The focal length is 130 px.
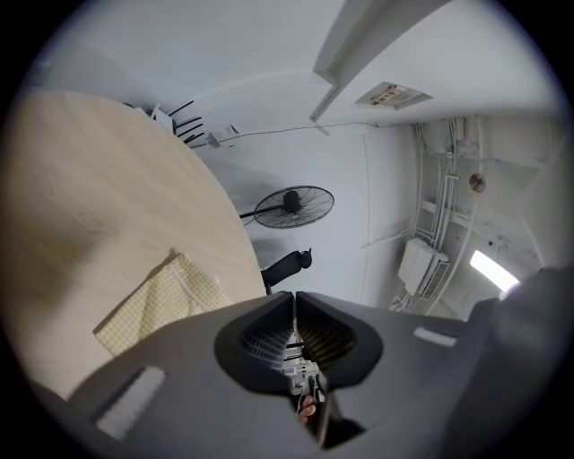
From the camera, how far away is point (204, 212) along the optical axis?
320 mm

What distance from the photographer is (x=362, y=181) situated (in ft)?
5.107

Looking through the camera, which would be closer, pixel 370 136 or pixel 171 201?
pixel 171 201

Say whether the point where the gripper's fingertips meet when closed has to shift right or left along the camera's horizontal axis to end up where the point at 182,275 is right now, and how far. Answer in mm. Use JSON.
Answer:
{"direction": "left", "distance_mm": 198}

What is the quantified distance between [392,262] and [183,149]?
3.093 m

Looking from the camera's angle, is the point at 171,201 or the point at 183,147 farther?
the point at 183,147

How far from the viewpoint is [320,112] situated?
3.102 ft

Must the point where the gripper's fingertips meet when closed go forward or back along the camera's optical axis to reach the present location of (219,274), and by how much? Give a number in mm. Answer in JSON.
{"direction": "forward", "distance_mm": 212}

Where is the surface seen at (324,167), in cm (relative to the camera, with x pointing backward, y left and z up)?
(-144.7, -39.3, 69.6)

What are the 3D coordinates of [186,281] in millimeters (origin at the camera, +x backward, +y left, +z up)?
(-197, 186, -97)

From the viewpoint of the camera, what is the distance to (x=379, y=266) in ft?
7.206

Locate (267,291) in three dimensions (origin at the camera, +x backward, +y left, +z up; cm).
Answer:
(-103.0, 18.1, -52.3)

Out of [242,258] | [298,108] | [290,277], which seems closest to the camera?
[242,258]

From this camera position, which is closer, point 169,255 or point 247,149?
point 169,255

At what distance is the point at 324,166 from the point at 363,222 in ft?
3.231

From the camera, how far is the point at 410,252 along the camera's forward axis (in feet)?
5.871

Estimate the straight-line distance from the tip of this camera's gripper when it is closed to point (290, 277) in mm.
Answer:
2065

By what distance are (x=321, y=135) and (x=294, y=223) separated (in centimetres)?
103.6

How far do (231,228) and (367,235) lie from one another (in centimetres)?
198.5

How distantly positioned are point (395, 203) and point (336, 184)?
106.2 cm

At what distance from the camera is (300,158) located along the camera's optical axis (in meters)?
1.380

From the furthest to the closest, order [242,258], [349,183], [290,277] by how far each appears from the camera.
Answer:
[290,277]
[349,183]
[242,258]

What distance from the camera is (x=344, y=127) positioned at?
4.047 feet

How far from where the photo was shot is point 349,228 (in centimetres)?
180.5

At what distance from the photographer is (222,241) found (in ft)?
1.280

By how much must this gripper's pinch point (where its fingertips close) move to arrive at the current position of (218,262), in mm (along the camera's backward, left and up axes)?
(-226, 202, -40)

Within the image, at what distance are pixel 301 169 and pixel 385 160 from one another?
1.152 m
